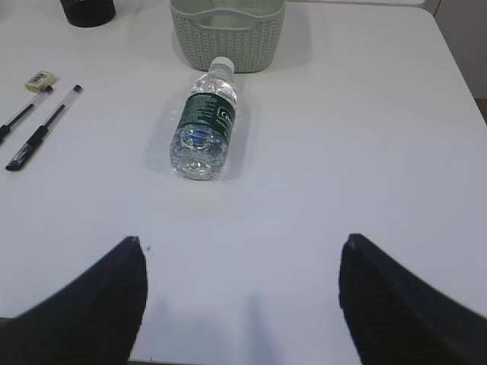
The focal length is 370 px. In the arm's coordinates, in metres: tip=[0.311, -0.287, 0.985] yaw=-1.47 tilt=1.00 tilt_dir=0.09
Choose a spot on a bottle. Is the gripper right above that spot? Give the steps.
Bottle: at (200, 142)
Where the gripper would land: (230, 345)
Gap right in the image ~ -0.032 m
Gap up in the image ~ 0.184 m
Image right, in the arm's axes = (cos(yaw), sin(yaw)) = (cos(-1.47), sin(-1.47)) = (0.101, -0.995)
Image up, in the arm's axes = (-sin(yaw), cos(yaw)) = (0.995, 0.101)
Move = gap right * image right + gap up * image up = -0.032 * (0.101, -0.995) + 0.184 * (0.995, 0.101) = (0.180, 0.050) m
New position = tip + move = (0.311, -0.287) + (0.180, 0.050) = (0.491, -0.237) m
Distance to move = sqrt(0.180**2 + 0.050**2) = 0.187 m
Lined up (within 0.02 m)? 0.187 >= 0.02, so no
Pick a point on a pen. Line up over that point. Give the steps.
Pen: at (31, 146)
Where the gripper would land: (230, 345)
Gap right in the image ~ -0.230 m
Gap up in the image ~ 0.217 m
Image right, in the arm's axes = (cos(yaw), sin(yaw)) = (cos(-1.47), sin(-1.47)) = (0.101, -0.995)
Image up, in the arm's axes = (-sin(yaw), cos(yaw)) = (0.995, 0.101)
Move = gap right * image right + gap up * image up = -0.230 * (0.101, -0.995) + 0.217 * (0.995, 0.101) = (0.193, 0.251) m
New position = tip + move = (0.311, -0.287) + (0.193, 0.251) = (0.504, -0.036) m
Distance to move = sqrt(0.193**2 + 0.251**2) = 0.317 m
Lined up before moving (within 0.02 m)? 0.317 >= 0.02, so no
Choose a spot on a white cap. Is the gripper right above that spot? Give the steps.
White cap: at (225, 61)
Where the gripper would land: (230, 345)
Gap right in the image ~ -0.007 m
Gap up in the image ~ 0.336 m
Image right, in the arm's axes = (cos(yaw), sin(yaw)) = (cos(-1.47), sin(-1.47)) = (0.101, -0.995)
Image up, in the arm's axes = (-sin(yaw), cos(yaw)) = (0.995, 0.101)
Move = gap right * image right + gap up * image up = -0.007 * (0.101, -0.995) + 0.336 * (0.995, 0.101) = (0.334, 0.041) m
New position = tip + move = (0.311, -0.287) + (0.334, 0.041) = (0.645, -0.246) m
Distance to move = sqrt(0.334**2 + 0.041**2) = 0.337 m
Lined up (within 0.02 m)? 0.337 >= 0.02, so no
